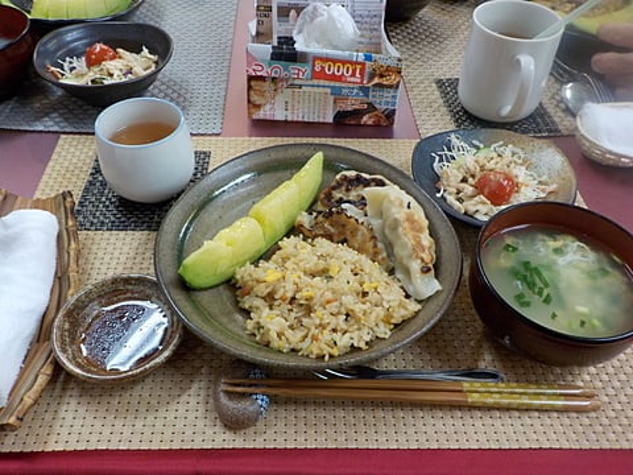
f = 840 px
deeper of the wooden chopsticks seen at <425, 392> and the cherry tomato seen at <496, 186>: The cherry tomato.
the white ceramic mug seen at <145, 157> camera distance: 61.8 cm.
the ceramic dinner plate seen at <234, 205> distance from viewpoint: 62.6 cm.
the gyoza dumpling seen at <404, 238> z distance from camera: 57.9 cm.
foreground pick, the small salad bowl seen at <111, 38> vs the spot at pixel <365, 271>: The spot at pixel <365, 271>.
